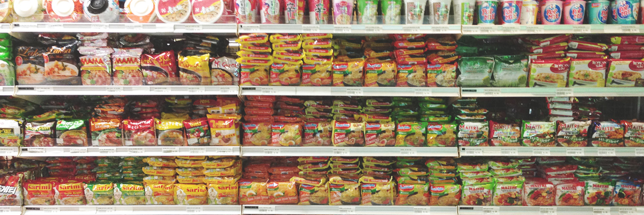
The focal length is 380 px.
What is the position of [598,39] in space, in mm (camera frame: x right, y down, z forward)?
(1591, -389, 2178)

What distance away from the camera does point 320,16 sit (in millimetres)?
1993

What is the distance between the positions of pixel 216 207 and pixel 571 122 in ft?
6.77

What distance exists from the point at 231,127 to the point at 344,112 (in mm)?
666

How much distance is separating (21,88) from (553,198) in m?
3.01

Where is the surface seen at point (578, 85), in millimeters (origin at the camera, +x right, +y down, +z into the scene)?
(1400, -118, 2062)

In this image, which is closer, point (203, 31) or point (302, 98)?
point (203, 31)

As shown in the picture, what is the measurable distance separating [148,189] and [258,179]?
63 centimetres

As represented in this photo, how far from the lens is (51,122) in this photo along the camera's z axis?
6.96 ft

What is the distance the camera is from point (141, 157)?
7.72 ft

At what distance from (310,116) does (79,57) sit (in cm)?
132

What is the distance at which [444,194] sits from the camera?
7.13 feet

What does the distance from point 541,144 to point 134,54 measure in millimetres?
2303

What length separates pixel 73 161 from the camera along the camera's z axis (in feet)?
7.83

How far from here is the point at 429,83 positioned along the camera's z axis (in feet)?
6.85

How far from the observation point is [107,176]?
2301mm

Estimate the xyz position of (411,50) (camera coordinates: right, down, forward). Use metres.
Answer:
(0.50, -0.32, 2.11)

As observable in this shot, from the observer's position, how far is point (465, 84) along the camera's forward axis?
2.06 m

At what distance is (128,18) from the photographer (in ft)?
6.46
